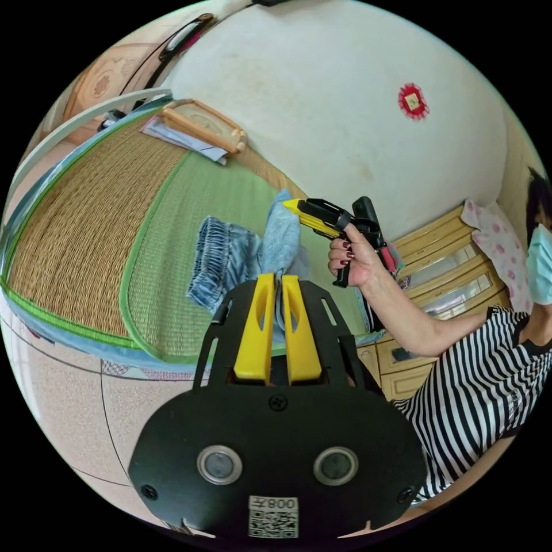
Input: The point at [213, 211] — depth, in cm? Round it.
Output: 39 cm
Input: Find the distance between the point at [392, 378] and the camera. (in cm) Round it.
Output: 123 cm
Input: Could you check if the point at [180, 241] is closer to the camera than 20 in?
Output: Yes
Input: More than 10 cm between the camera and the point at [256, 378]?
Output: No
